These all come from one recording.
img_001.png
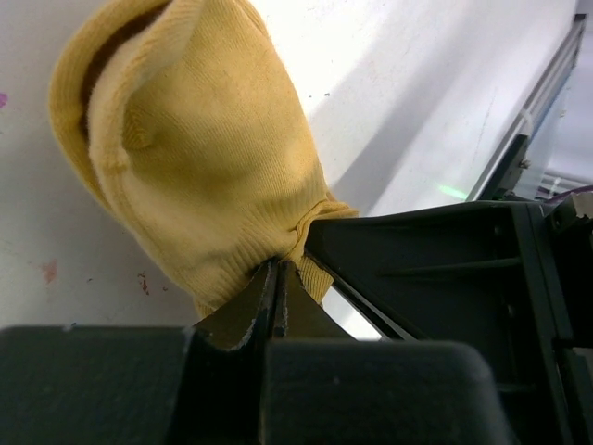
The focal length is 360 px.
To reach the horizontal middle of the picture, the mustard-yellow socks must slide right.
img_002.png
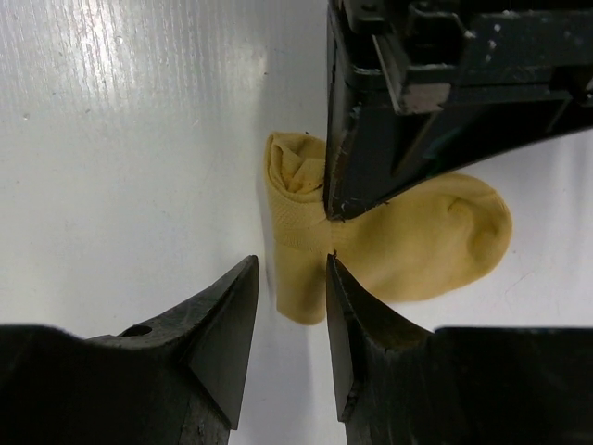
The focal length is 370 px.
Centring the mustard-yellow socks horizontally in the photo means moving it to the left.
